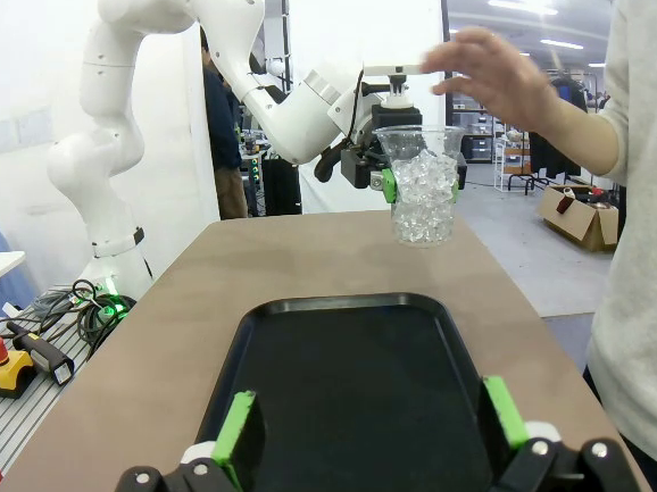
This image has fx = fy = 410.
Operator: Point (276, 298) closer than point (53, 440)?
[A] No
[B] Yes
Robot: A
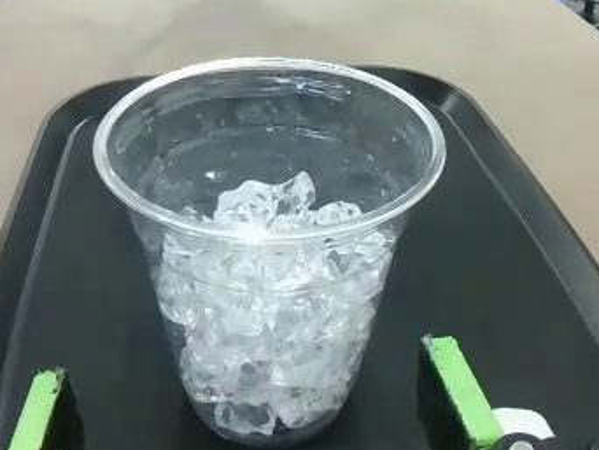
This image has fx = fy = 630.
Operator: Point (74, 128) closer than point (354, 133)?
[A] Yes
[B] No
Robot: B
